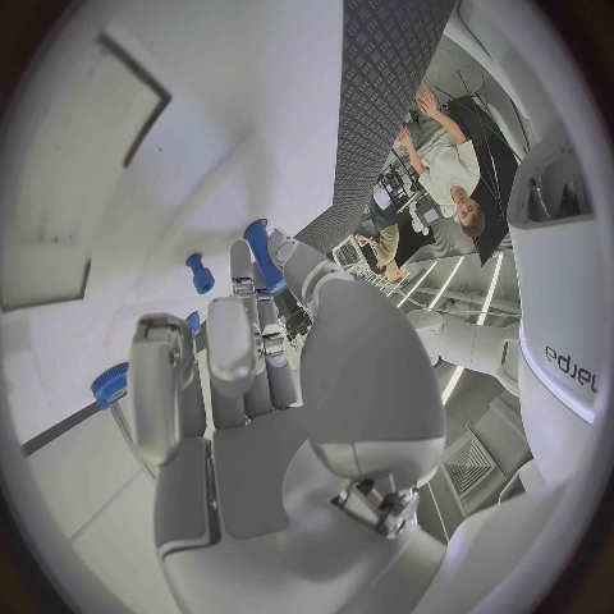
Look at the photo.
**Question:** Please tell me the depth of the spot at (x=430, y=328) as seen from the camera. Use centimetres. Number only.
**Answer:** 36.2

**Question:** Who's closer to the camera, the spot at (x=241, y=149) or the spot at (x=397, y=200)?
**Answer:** spot at (x=241, y=149)

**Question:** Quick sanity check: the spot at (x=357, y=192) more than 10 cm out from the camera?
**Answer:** yep

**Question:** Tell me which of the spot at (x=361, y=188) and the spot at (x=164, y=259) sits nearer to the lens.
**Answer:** spot at (x=164, y=259)

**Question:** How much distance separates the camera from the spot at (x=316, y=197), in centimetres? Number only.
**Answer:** 16.6

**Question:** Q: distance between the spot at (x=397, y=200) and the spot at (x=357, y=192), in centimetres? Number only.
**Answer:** 250.4

